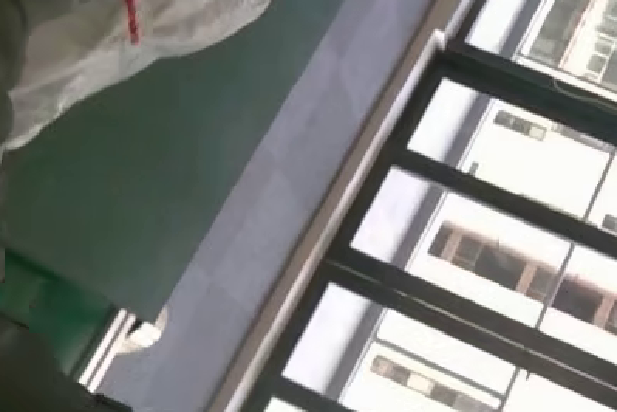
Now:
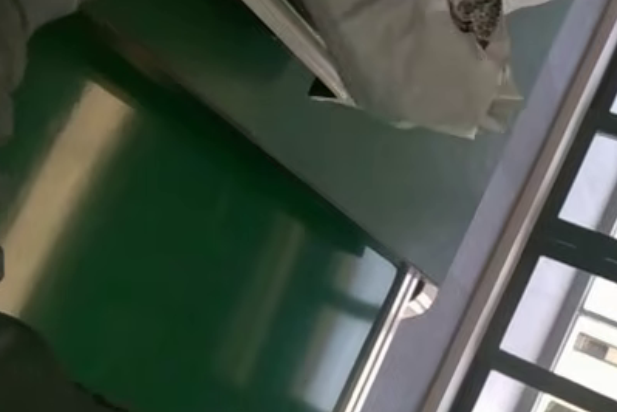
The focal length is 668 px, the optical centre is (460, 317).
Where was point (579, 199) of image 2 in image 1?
[376, 227]
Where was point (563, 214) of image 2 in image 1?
[355, 243]
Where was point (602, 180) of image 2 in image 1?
[402, 210]
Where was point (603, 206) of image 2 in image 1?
[401, 237]
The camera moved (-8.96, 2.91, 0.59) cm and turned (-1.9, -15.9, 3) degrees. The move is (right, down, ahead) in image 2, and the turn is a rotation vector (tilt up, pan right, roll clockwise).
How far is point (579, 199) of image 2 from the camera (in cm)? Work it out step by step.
Same point in image 1: (376, 227)
Lens distortion: small
With the camera's turn undone = (376, 227) rotated by (1.9, 15.9, -3) degrees = (557, 204)
Shift in x = 557 - 579 = -22 px
Pixels from centre = 557 - 460 = 97 px
Depth = (focal length * move right - pixels from centre * move ahead) / shift = (668 * (-8.96) - 97 * 0.59) / (-22) = (-5985.28 - 57.23) / (-22) = -6042.51 / (-22) = 274.7 cm
